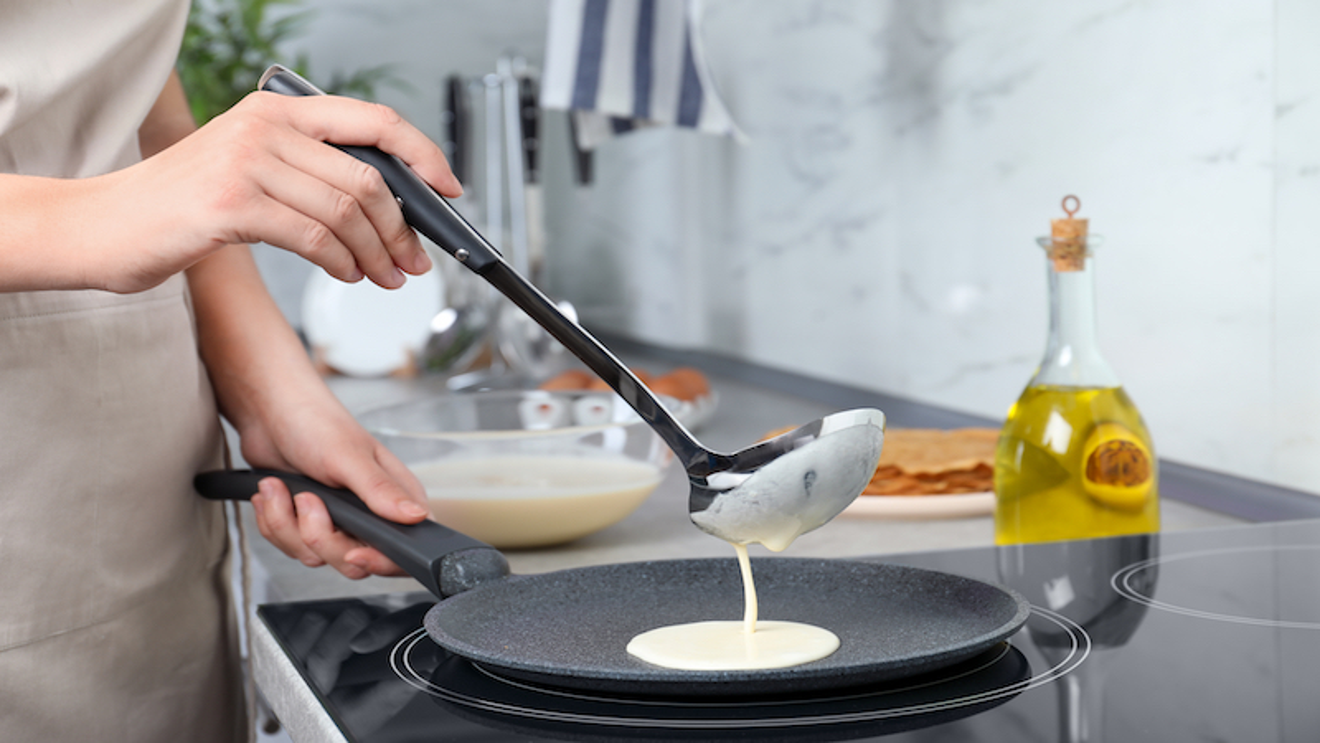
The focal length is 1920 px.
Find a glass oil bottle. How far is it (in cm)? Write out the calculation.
Pixel: (1074, 421)
Opposite edges: (1071, 197), (1074, 537)
Apparent span = √((1074 − 1071)² + (537 − 197)²) = 340 px
True span ≈ 18.2 cm
Depth = focal length × true span / apparent span = 1920 × 18.2 / 340 = 102.8 cm
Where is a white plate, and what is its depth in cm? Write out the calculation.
Pixel: (923, 506)
Opposite edges: (843, 509), (994, 504)
Apparent span = √((994 − 843)² + (509 − 504)²) = 151 px
True span ≈ 9.2 cm
Depth = focal length × true span / apparent span = 1920 × 9.2 / 151 = 117.0 cm
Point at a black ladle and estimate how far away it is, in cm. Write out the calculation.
Pixel: (720, 481)
Opposite edges: (259, 85), (834, 515)
Apparent span = √((834 − 259)² + (515 − 85)²) = 718 px
True span ≈ 30.8 cm
Depth = focal length × true span / apparent span = 1920 × 30.8 / 718 = 82.4 cm
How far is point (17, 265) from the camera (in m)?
0.830
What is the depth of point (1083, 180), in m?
1.324
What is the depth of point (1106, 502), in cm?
102.9
